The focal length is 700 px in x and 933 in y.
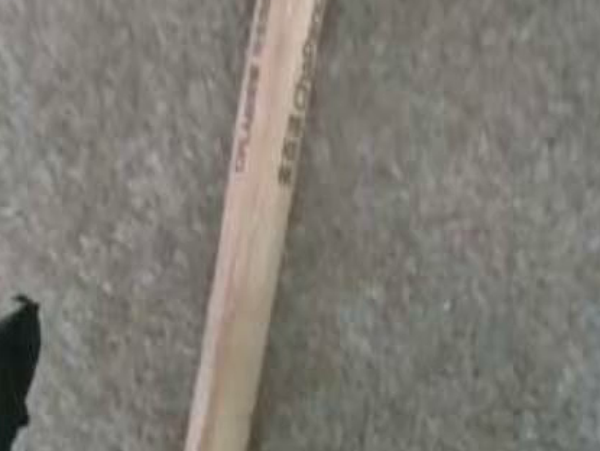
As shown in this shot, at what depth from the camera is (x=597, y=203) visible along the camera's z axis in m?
0.159

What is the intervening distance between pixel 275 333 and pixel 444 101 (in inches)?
2.23

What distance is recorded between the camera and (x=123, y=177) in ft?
0.591

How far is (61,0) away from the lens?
0.604 ft

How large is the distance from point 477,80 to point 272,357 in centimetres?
6.8

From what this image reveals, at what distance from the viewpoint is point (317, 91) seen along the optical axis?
0.170 meters

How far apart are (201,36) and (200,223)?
0.112 ft

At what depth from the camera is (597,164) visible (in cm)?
15.9

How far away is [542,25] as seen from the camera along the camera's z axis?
0.162 m

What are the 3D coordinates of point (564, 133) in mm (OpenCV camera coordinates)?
(58, -15, 160)

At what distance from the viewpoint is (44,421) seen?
18.3 centimetres

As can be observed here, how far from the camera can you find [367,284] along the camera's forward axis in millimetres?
167

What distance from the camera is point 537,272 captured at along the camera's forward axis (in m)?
0.161

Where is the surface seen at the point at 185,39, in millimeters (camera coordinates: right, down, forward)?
(-29, -34, 178)

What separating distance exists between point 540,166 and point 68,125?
0.116 meters

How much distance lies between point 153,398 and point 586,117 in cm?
11.4

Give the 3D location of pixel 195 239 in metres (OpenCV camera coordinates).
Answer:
(-0.026, 0.003, 0.176)
